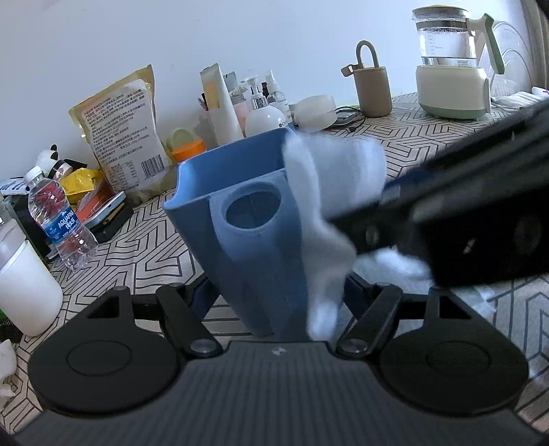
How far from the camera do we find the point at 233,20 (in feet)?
1.459

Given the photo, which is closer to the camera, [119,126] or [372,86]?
[119,126]

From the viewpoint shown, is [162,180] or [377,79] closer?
[162,180]

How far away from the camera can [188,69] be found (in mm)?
470

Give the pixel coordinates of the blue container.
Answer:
[254,220]

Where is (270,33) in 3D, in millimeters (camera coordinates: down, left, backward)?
(-413, 15, -483)

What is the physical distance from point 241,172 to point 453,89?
1.567 ft

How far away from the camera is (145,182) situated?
0.391 metres

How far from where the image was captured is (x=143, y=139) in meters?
0.360

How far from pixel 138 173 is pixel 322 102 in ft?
1.158

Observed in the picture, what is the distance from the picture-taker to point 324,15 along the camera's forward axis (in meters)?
0.491

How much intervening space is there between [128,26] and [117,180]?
35.5 cm

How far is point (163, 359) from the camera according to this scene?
0.050 metres

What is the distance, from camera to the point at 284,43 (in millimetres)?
503

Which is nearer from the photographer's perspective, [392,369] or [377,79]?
[392,369]

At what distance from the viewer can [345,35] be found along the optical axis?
1.726 feet

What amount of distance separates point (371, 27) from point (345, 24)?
8.6 cm

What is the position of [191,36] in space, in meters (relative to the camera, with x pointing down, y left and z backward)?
(-0.385, 0.185, -0.436)
